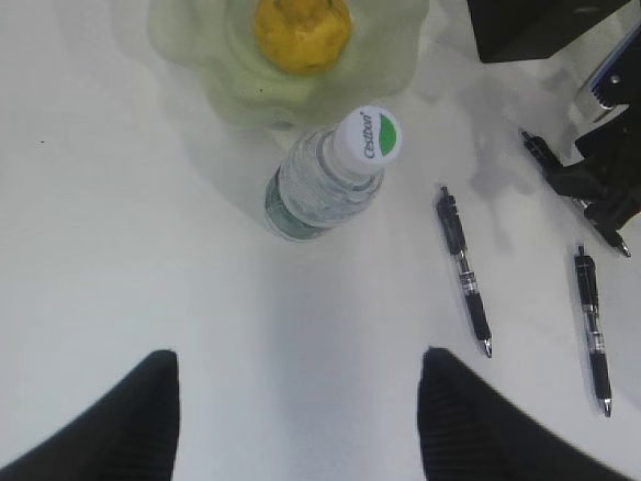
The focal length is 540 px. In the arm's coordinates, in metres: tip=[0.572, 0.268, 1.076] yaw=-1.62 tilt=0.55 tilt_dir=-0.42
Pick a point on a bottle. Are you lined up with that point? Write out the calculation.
Bottle: at (327, 180)
Spot straight below the gripper: (211, 339)
Offset right in the picture ≈ 0.052 m
Offset up in the picture ≈ 0.092 m
Picture right, in the arm's axes = (cos(yaw), sin(yaw)) = (cos(-1.62), sin(-1.62)) = (-0.049, -0.999)
Picture up, in the arm's axes = (-sin(yaw), cos(yaw)) = (0.999, -0.049)
Move = offset right × picture right + offset up × picture up = 0.052 × (-0.049, -0.999) + 0.092 × (0.999, -0.049) = (0.089, -0.056) m
New position = tip + move = (0.572, 0.268) + (0.089, -0.056) = (0.661, 0.212) m
Distance to move = √(0.089² + (-0.056)²) = 0.105 m
Lined up (within 0.02 m)? 0.105 ≥ 0.02, so no
